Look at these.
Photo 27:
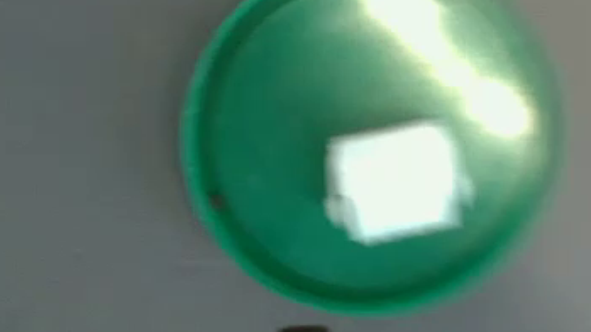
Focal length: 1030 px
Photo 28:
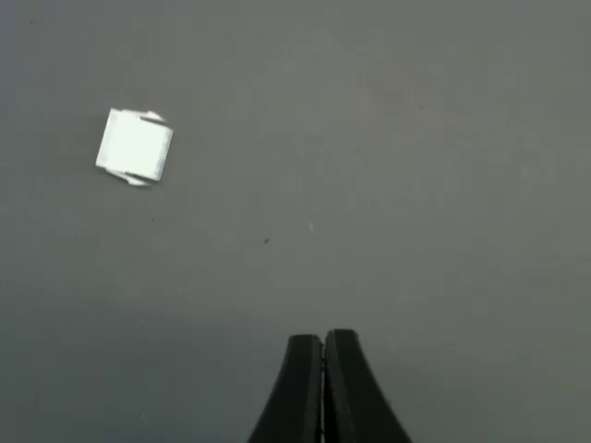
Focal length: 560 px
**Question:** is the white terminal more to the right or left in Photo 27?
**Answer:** right

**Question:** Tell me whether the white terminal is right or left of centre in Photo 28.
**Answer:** left

